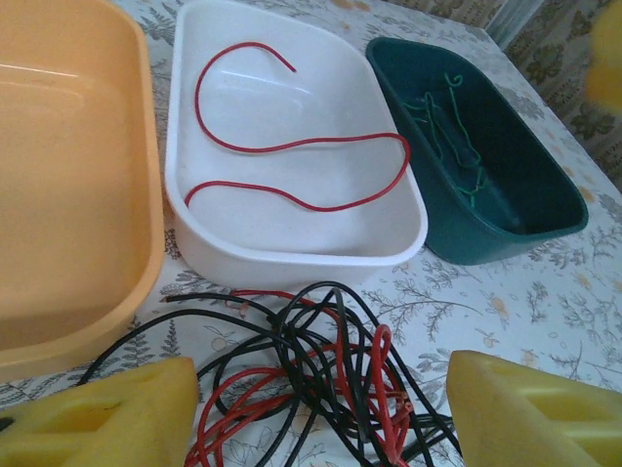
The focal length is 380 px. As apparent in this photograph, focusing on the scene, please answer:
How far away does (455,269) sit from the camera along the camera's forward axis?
1.077ft

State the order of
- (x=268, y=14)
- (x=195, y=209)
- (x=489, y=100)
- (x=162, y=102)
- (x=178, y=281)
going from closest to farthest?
1. (x=178, y=281)
2. (x=195, y=209)
3. (x=162, y=102)
4. (x=268, y=14)
5. (x=489, y=100)

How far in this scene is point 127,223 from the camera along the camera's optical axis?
23.6 centimetres

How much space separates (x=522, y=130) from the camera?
38.3cm

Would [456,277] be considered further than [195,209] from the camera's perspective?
Yes

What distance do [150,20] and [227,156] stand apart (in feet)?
0.597

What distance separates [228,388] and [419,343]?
0.138 meters

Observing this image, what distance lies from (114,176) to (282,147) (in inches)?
5.15

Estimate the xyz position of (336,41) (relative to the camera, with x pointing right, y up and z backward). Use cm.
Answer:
(2.3, 17.7, -34.8)

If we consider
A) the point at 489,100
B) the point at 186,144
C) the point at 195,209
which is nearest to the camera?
the point at 195,209

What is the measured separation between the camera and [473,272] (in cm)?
33.4

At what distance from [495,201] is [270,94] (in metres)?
0.257

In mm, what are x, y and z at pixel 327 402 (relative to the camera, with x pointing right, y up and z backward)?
(9, -92, -207)

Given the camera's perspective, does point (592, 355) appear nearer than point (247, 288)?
No

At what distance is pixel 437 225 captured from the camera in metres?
0.303

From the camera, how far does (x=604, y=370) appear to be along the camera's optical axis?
32.6cm

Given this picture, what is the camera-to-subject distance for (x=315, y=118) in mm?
363

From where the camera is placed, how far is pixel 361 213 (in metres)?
0.308

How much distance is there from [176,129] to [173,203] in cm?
5.1

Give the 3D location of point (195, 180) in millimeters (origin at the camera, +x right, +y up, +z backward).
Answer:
(-83, 38, -273)

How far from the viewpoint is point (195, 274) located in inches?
9.43

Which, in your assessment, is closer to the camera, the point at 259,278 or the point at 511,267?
the point at 259,278

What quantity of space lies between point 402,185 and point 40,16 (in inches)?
10.47
